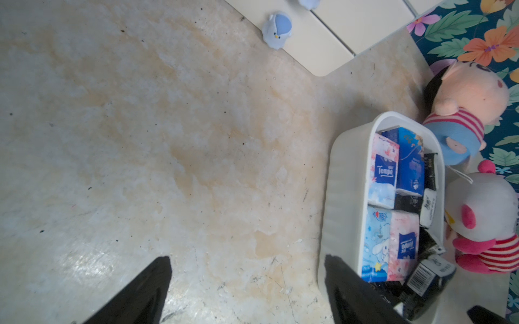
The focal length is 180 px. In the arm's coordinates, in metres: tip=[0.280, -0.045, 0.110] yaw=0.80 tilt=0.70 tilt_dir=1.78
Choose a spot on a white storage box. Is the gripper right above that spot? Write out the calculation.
White storage box: at (348, 170)
Going straight down, the gripper lands at: (210, 225)
Offset right in the image ≈ 0.144 m
Offset up in the image ≈ 0.053 m
Image right, in the arm's axes = (cos(yaw), sin(yaw)) = (cos(0.80), sin(0.80)) = (0.697, 0.717)
Image up, in the arm's axes = (-sin(yaw), cos(yaw)) = (-0.717, 0.697)
Move = offset right × image right + offset up × image up = 0.144 × (0.697, 0.717) + 0.053 × (-0.717, 0.697) = (0.062, 0.140) m
Target = tip + move = (0.280, -0.045) + (0.062, 0.140) = (0.342, 0.095) m
Length of the move = √(0.062² + 0.140²) = 0.153 m
Lined up (within 0.02 m)? 0.153 ≥ 0.02, so no
